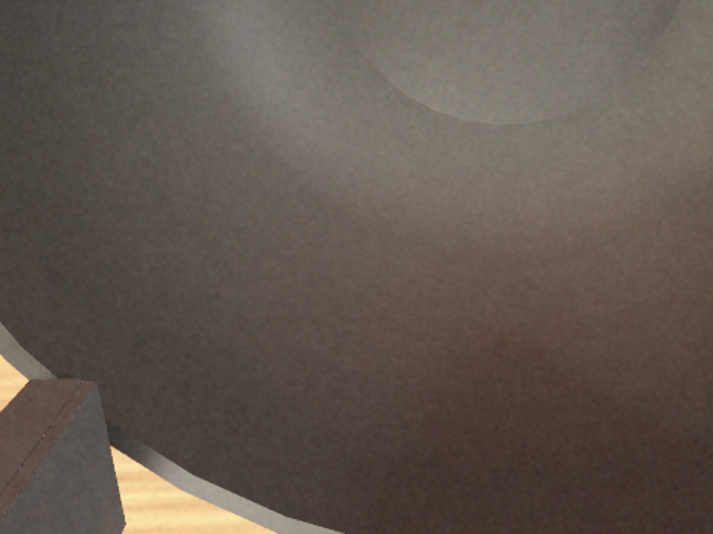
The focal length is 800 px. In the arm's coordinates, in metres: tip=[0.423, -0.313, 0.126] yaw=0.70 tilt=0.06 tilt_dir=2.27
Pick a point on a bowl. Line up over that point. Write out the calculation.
Bowl: at (470, 141)
Where the gripper would land: (459, 295)
Error right in the image ≈ 0.002 m
Error up in the image ≈ 0.023 m
Image right, in the arm's axes = (cos(yaw), sin(yaw)) = (cos(0.70), sin(0.70)) = (0.765, 0.644)
Image up, in the arm's axes = (-sin(yaw), cos(yaw)) = (-0.644, 0.765)
Move = error right × image right + error up × image up = 0.002 × (0.765, 0.644) + 0.023 × (-0.644, 0.765) = (-0.013, 0.019) m
Target = tip + move = (0.423, -0.313) + (-0.013, 0.019) = (0.410, -0.294) m
Length of the move = √((-0.013)² + 0.019²) = 0.023 m
Lined up to begin with (within 0.02 m)? 0.023 ≥ 0.02, so no
